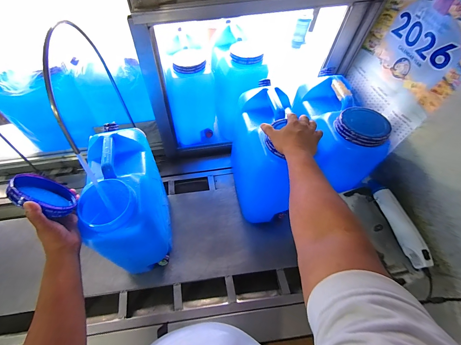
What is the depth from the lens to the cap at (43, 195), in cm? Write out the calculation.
Edge pixels: (8, 182), (75, 209)
True size across the line of sight ≈ 14.1 cm
Apparent size = √((75 - 8)² + (209 - 182)²) = 72 px
Focal length ≈ 230 px
Distance = focal length × true size / apparent size = 230 × 14.1 / 72 = 45.0 cm
